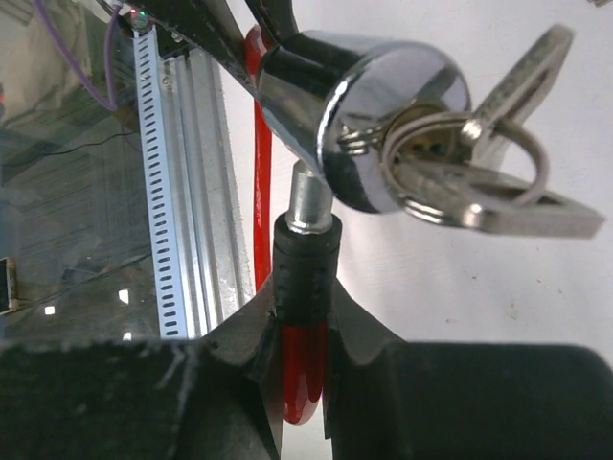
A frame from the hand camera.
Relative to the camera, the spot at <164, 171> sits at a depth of 45.3 centimeters.
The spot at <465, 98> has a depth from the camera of 6.4 centimeters.
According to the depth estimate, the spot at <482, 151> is 6.3 centimeters from the camera.
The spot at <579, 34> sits 30.5 centimeters from the camera.
